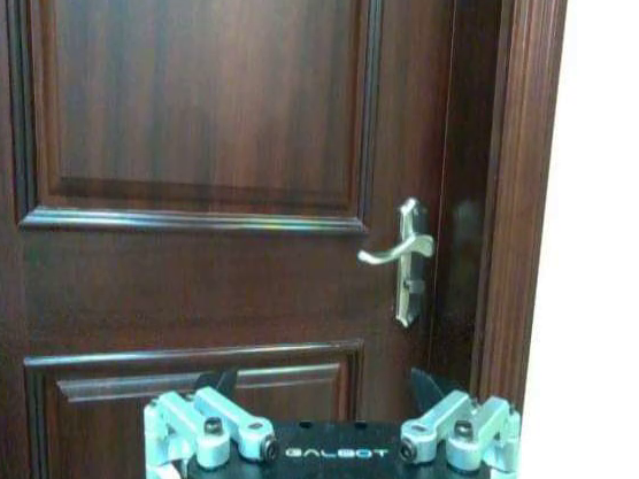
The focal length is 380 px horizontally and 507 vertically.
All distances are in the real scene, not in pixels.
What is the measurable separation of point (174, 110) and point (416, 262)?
0.364 m

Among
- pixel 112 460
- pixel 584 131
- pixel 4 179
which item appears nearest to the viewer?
pixel 4 179

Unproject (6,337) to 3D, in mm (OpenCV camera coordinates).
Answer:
(-369, 86, 420)

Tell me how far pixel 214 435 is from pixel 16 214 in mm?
431

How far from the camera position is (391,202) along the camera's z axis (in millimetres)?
545

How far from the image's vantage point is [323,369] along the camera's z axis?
53.5 cm

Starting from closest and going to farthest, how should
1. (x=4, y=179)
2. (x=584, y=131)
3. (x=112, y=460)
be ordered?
(x=4, y=179) → (x=112, y=460) → (x=584, y=131)

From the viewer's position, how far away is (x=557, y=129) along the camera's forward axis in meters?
0.506

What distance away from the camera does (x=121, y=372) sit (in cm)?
45.9

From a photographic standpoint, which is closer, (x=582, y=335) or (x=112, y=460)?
(x=112, y=460)

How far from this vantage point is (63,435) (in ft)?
1.461

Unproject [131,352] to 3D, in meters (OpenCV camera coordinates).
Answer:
(-0.240, 0.107, 0.461)

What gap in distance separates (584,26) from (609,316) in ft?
0.995

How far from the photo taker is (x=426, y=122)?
1.806 ft

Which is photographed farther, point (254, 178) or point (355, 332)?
point (355, 332)

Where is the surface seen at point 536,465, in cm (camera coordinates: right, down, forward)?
(31.1, 24.5, 54.3)

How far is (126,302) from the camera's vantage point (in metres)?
0.455

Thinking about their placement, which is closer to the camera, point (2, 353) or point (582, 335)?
point (2, 353)

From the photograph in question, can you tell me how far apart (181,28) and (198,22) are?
21 millimetres

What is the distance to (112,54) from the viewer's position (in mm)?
432

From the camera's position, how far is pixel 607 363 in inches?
21.97

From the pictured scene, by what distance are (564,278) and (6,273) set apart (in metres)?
0.709

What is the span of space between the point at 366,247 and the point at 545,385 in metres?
0.291
